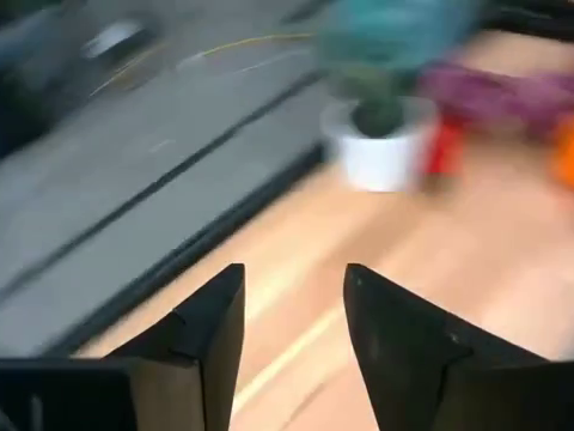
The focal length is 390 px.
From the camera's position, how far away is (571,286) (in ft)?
1.113

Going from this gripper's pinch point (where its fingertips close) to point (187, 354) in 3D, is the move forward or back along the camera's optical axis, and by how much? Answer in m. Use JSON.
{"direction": "back", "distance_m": 0.051}

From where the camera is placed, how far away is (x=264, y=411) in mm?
319

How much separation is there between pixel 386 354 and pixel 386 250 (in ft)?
1.106

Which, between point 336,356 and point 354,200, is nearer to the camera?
point 336,356

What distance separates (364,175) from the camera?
0.412 m

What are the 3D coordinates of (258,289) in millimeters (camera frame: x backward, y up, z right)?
(-402, -77, -30)

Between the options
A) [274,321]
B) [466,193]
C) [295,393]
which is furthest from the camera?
[466,193]

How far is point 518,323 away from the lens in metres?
0.328

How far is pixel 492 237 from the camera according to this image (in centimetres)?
38.8

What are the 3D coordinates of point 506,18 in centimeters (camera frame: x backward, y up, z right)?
(-62.4, 30.4, 33.7)

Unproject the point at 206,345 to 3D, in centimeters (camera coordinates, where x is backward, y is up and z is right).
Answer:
(-6.3, -2.2, -1.3)

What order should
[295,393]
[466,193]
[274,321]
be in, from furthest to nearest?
[466,193] > [274,321] > [295,393]

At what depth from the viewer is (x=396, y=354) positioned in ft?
0.237

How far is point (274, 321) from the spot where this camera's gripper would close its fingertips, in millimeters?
277

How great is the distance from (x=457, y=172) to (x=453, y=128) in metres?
0.053

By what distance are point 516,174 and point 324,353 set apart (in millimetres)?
284

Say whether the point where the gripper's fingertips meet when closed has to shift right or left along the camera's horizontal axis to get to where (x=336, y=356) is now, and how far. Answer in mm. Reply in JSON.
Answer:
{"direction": "right", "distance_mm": 41}

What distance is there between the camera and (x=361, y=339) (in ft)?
0.287

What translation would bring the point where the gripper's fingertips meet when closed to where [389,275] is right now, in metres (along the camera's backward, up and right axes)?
(-0.272, -0.038, 0.097)

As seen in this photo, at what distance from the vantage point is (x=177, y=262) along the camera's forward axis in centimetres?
42.7

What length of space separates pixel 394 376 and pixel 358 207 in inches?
15.13

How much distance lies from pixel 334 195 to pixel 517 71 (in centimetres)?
32.2

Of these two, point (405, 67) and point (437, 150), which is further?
point (437, 150)

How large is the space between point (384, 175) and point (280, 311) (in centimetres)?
17.8

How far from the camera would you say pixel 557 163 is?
428 millimetres
